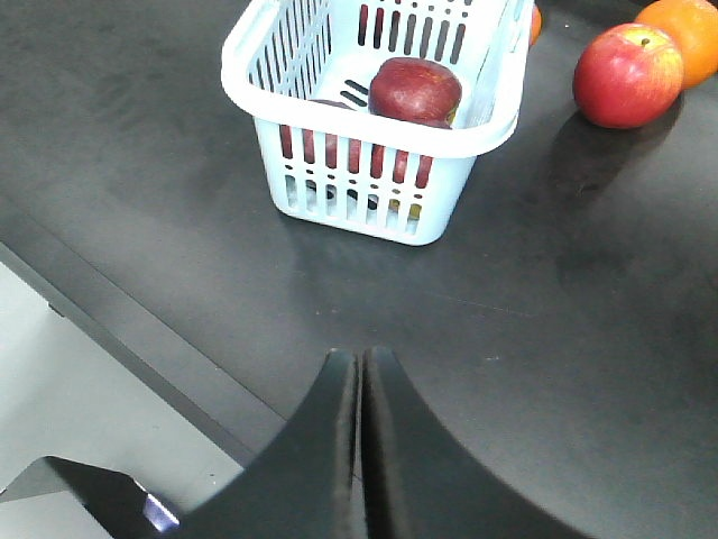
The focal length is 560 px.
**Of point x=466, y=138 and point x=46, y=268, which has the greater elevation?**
point x=466, y=138

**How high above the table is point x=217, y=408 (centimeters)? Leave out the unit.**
7.1

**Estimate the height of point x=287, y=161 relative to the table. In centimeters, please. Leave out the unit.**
7.9

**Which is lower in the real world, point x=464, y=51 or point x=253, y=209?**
point x=253, y=209

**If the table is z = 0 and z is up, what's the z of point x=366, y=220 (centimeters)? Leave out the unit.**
2.6

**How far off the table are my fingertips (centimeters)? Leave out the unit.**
26.5

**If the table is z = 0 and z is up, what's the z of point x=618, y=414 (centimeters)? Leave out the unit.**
0.0

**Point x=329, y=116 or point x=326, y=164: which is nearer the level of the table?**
point x=326, y=164

